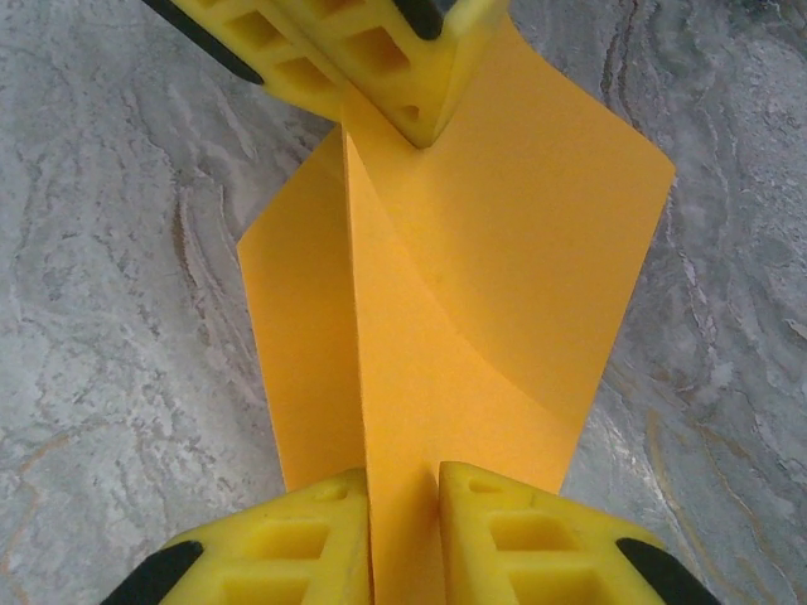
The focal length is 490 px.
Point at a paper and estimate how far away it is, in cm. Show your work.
Location: (481, 274)
Edge pixels: (292, 181), (579, 430)
Size in pixels = √((579 − 292)² + (430 − 181)²) = 380 px
Physical size ≈ 9.9 cm
Depth = focal length × physical size / size in pixels = 490 × 9.9 / 380 = 12.8 cm
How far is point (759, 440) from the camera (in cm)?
13.3
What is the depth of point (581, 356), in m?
0.130
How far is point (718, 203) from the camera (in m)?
0.161
